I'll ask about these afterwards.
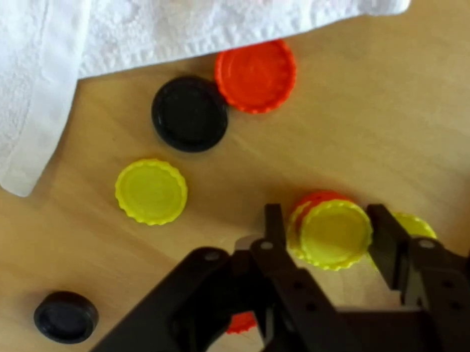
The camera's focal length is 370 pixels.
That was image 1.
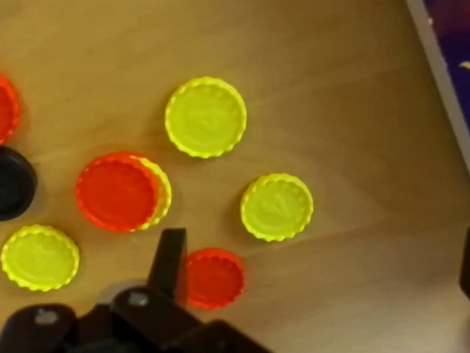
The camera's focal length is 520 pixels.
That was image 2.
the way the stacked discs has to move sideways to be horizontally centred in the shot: right.
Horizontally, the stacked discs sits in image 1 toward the right.
